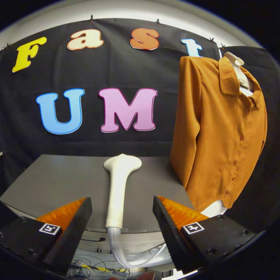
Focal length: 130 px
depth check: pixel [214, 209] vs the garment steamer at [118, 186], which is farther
pixel [214, 209]
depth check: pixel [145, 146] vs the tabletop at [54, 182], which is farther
pixel [145, 146]
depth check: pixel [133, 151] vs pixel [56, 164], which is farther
pixel [133, 151]
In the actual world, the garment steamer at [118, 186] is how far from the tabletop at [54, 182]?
205 mm
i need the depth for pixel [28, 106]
535 mm
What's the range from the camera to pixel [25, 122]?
563 mm
